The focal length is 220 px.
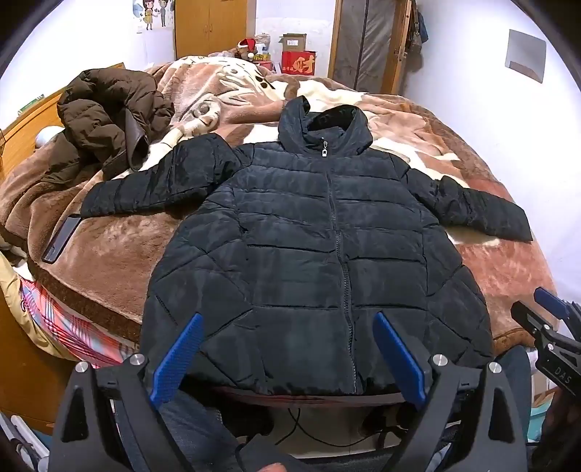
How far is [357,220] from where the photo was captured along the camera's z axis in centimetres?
37.4

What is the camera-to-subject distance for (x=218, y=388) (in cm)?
21.5

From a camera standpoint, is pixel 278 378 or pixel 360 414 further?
pixel 360 414

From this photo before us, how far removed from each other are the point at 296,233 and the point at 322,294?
10.6 cm

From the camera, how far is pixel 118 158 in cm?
46.4

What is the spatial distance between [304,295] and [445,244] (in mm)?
286

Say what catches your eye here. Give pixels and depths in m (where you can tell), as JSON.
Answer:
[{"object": "black quilted hooded jacket", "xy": [309, 247], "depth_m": 0.316}, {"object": "dark phone", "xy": [60, 239]}, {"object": "crumpled brown jacket", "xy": [105, 123]}]

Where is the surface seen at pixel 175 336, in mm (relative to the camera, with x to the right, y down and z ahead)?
(-50, 39, 85)

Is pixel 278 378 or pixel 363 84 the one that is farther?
pixel 363 84

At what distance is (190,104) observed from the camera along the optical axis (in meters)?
0.636

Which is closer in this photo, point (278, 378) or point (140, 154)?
point (278, 378)

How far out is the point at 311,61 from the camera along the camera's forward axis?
196.1cm

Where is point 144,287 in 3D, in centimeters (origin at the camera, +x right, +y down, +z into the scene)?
(-21.6, 5.8, 28.6)

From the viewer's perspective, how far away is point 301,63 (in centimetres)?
198.5

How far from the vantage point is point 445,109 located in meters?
1.394

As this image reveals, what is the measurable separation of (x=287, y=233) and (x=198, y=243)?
0.423 feet

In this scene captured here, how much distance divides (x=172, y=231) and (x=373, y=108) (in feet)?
3.177

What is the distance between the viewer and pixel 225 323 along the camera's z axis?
22.9cm
